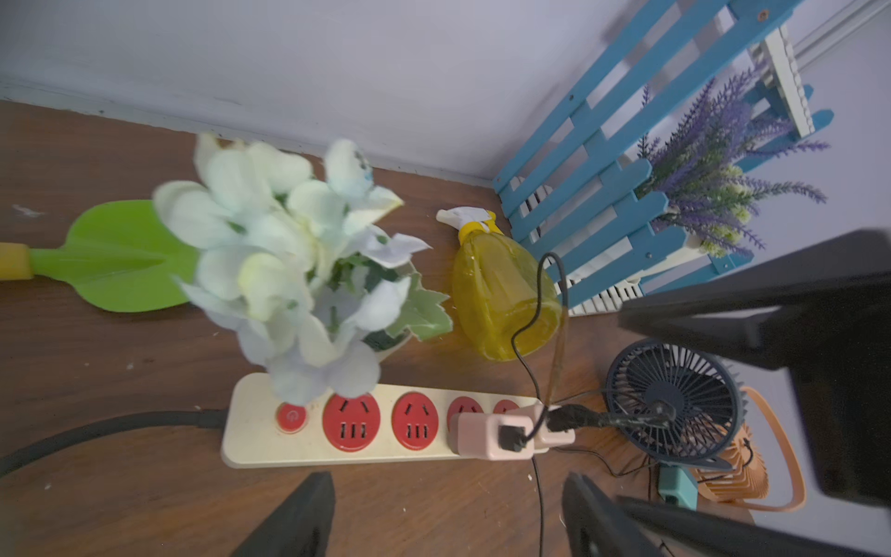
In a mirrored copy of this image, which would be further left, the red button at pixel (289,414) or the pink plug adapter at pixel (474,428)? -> the pink plug adapter
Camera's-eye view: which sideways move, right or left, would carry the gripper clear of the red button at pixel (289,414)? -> right
